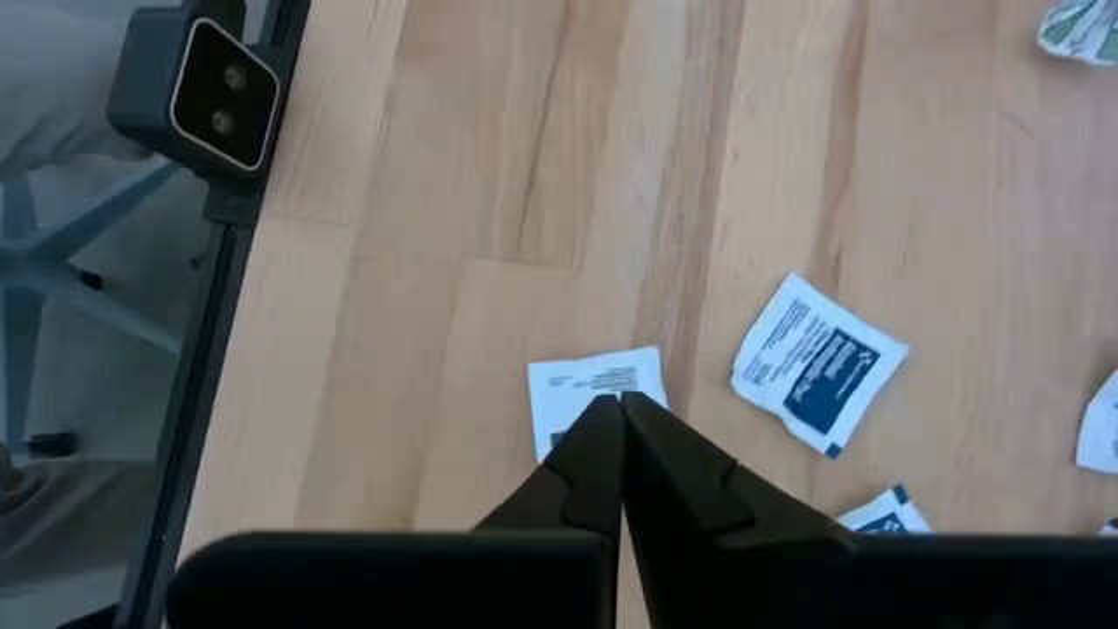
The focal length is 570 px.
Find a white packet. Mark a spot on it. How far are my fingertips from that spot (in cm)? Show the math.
Where the fingertips would meet: at (616, 414), depth ≈ 10.9 cm
White packet: at (816, 360), depth ≈ 19.9 cm
Forward = object depth - fingertip depth = 19.9 - 10.9 = 9.0 cm
Right of the fingertips ≈ 8.0 cm
Down from the fingertips ≈ -0.4 cm
Total distance = √(forward² + right² + down²) = √(9.0² + 8.0² + (-0.4)²) = 12.0 cm
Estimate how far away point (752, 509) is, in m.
0.061
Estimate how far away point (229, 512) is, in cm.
21.6
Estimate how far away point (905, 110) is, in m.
0.210
